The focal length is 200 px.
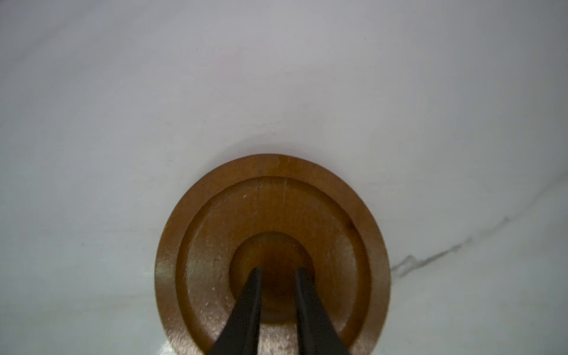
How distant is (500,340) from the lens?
9.5cm

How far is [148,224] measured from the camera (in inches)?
3.97

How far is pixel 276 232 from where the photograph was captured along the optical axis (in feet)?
0.30

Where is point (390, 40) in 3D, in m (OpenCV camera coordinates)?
(0.055, -0.059, 0.097)

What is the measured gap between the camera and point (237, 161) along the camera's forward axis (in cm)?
8.9

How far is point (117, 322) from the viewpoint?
0.10 meters

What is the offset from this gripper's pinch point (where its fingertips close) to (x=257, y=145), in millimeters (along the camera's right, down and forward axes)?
(-11, -62, 4)

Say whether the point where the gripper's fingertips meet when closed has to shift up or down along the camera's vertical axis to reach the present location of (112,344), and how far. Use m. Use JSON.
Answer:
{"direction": "down", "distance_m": 0.033}

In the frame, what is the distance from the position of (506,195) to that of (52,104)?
0.754 ft

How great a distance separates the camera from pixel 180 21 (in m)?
0.10

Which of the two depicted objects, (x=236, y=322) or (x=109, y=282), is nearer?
(x=236, y=322)

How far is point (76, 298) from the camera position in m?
0.10

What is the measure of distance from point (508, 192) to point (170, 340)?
166mm

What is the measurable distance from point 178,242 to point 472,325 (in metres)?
0.14

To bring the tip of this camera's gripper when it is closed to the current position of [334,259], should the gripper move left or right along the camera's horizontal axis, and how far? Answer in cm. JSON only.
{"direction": "right", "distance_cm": 2.4}

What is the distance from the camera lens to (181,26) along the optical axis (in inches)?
3.94

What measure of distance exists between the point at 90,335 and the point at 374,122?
0.17 metres

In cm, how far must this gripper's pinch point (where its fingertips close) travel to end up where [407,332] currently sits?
6.7

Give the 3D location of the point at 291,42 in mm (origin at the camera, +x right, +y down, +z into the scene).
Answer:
(7, -59, 98)

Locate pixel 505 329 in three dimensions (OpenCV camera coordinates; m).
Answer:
(0.108, 0.071, 0.094)

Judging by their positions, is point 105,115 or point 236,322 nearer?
point 236,322

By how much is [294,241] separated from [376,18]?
10.7cm

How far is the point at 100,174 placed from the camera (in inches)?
4.00

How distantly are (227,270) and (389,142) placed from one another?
3.74 inches
